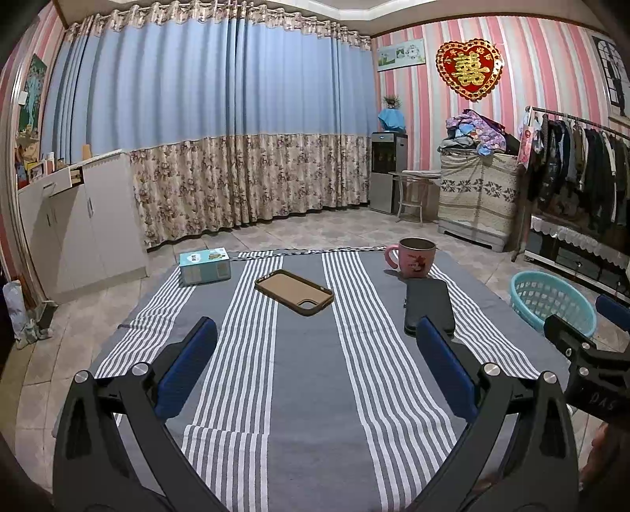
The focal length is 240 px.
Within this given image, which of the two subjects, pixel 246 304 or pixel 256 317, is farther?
pixel 246 304

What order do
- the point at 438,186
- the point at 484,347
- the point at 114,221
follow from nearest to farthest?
the point at 484,347
the point at 114,221
the point at 438,186

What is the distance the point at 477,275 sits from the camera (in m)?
1.40

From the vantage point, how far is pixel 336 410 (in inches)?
8.48

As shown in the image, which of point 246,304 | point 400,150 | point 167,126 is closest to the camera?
point 246,304

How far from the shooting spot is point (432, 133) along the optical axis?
240.4cm

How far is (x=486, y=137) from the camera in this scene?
1.58 metres

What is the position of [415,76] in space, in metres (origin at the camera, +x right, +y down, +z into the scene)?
(1.248, -2.166, 2.259)

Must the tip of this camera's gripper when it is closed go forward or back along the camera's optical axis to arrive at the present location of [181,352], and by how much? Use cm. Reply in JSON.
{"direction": "back", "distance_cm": 5.2}

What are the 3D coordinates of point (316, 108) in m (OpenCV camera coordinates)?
(0.014, -1.642, 2.477)

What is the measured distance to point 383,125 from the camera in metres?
2.70

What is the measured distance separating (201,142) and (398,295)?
7.336 ft

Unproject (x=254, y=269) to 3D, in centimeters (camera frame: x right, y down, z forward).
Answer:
(-13.6, 4.3, 53.0)

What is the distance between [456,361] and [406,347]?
25.5 centimetres

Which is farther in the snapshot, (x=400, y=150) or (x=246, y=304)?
(x=400, y=150)

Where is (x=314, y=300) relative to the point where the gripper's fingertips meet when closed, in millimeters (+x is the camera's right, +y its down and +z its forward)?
(-2, 51, 284)

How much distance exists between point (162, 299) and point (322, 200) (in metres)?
2.67

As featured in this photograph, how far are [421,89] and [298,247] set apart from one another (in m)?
2.42

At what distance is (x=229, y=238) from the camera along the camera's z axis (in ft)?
7.24

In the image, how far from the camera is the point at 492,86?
5.157 feet

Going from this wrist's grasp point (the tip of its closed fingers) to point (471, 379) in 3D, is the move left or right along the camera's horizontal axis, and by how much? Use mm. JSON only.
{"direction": "right", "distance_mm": 53}

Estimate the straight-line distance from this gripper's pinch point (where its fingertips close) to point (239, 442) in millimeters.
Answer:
169

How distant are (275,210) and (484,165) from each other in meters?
2.18

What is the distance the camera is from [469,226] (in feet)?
6.31

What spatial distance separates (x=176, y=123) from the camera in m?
1.73

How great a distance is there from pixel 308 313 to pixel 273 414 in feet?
0.61

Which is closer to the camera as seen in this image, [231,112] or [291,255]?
[291,255]
